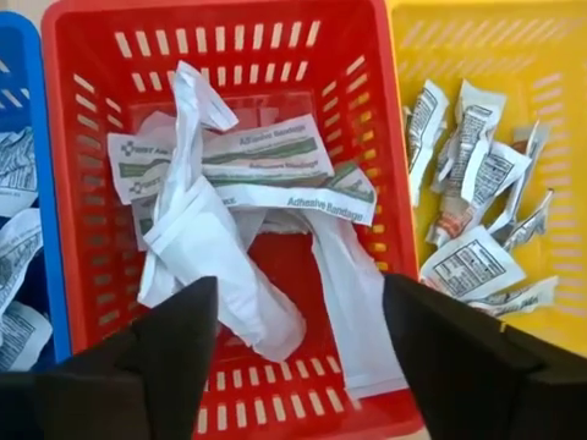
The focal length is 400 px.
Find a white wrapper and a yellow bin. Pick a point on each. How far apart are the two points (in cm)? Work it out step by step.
White wrapper: at (470, 269), depth ≈ 18.2 cm
Yellow bin: at (550, 53), depth ≈ 17.5 cm
Offset in the image plane ≈ 10.3 cm
Depth offset = 18.2 − 17.5 = 0.7 cm
Total distance = √(offset in the image plane² + depth offset²) = √(10.3² + 0.7²) = 10.3 cm
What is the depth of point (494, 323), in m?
0.074
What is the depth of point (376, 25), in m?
0.134
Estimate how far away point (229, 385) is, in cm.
16.1
